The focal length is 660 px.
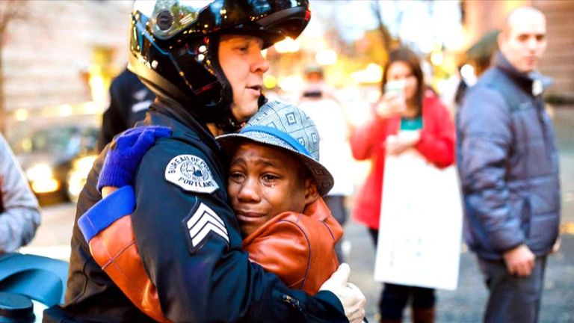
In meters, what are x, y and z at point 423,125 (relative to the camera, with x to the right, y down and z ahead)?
(0.95, -0.25, 4.65)

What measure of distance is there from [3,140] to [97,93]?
15783 mm

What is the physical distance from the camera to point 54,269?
2.48 meters

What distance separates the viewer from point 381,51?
28.2m

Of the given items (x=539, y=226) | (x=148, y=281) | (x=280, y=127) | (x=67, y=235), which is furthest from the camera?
(x=67, y=235)

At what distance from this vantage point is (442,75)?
100ft

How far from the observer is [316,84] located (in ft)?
22.4

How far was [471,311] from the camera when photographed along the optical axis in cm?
570

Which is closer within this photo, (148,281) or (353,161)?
(148,281)

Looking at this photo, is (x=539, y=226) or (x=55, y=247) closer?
(x=539, y=226)

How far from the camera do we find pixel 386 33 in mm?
16781

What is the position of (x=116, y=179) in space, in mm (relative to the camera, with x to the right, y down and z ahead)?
(-446, 48, 1733)

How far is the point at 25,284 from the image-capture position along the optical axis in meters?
2.37

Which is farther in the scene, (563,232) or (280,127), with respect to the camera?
(563,232)

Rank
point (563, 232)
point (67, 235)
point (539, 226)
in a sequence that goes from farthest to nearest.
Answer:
point (67, 235) > point (563, 232) > point (539, 226)

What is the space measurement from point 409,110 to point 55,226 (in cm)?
811

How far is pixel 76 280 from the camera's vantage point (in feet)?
6.22

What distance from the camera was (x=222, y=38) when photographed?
2.03 m

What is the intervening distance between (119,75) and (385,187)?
196 centimetres

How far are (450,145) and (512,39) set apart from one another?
37.2 inches

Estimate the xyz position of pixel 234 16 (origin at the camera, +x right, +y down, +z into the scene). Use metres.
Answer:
(-0.16, -0.43, 1.96)

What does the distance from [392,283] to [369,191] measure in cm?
67

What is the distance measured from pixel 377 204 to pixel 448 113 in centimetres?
84
